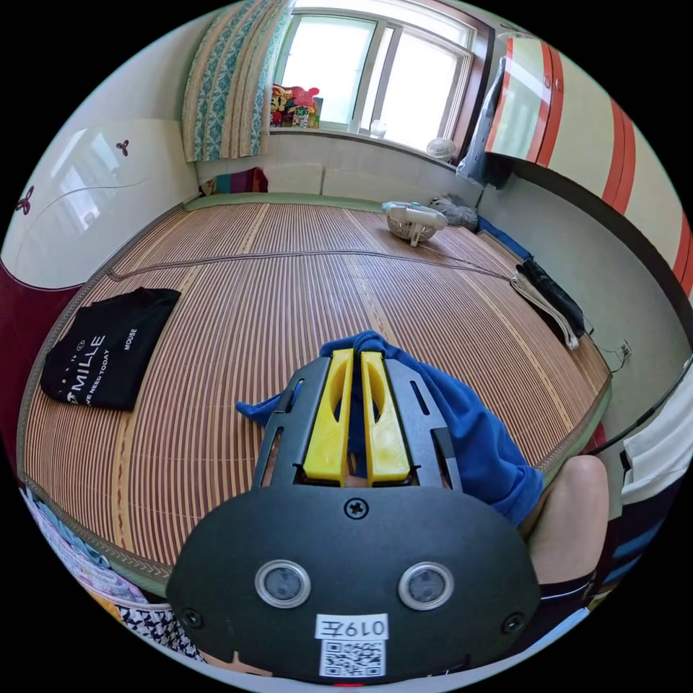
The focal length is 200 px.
the spot at pixel column 448, row 244 camera range: 114 cm.
the spot at pixel column 191, row 328 camera range: 40 cm.
the spot at pixel column 203, row 481 camera range: 23 cm.
